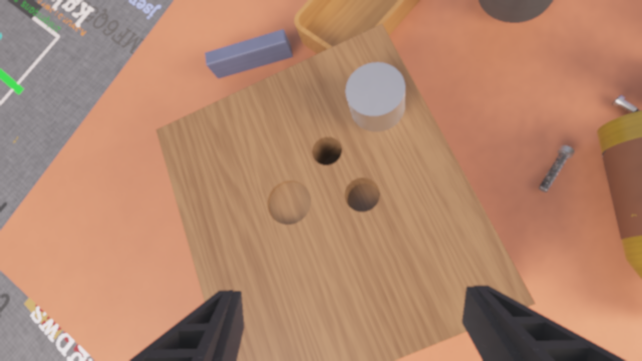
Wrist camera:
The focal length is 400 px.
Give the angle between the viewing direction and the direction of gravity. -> 19°
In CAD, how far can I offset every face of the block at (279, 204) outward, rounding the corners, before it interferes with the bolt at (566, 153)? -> 2.1 inches
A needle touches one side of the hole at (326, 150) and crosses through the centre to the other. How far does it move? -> 0.7 inches
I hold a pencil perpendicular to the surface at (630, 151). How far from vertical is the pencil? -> 51°
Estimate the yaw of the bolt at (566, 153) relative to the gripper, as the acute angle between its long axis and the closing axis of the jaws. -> 54°
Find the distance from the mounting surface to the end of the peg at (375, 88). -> 0.9 inches
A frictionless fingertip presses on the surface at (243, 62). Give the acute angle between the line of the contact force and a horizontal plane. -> 0°
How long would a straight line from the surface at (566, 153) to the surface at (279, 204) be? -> 7.4 inches
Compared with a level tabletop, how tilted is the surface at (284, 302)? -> 0°
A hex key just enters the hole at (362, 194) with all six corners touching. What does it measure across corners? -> 0.8 inches
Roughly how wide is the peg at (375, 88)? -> 1.2 inches
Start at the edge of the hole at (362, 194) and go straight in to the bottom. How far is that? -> 0.5 inches
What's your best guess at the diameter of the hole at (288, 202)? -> 1.0 inches
